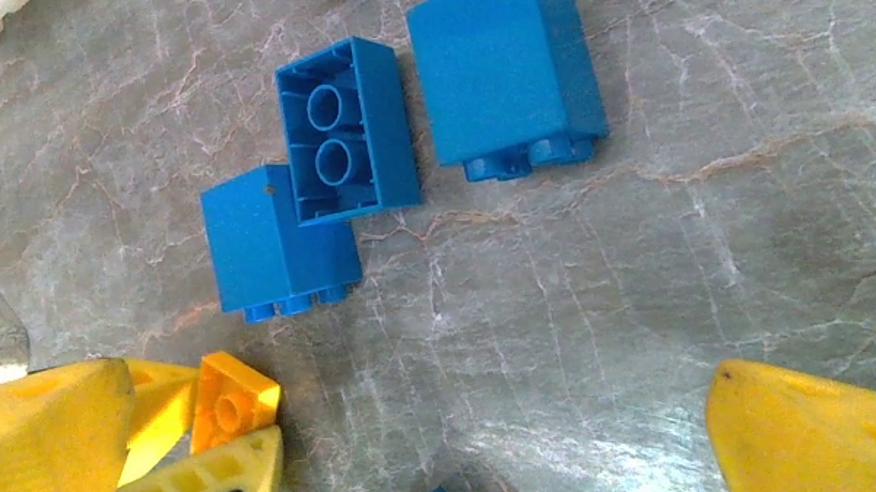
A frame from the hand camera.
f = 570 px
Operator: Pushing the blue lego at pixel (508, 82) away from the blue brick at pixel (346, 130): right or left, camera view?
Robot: right
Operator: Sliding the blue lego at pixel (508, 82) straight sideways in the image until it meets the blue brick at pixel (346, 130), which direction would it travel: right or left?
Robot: left
